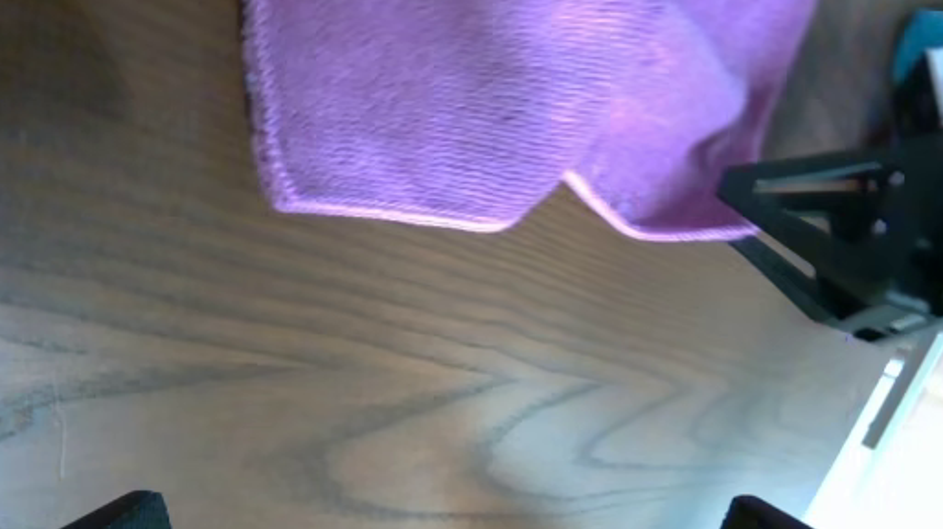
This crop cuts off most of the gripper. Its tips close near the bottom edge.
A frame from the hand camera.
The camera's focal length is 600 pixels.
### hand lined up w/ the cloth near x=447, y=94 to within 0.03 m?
no

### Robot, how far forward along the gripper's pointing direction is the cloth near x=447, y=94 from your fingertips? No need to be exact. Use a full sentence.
The forward distance from the fingertips along the gripper's pointing direction to the cloth near x=447, y=94 is 0.11 m.

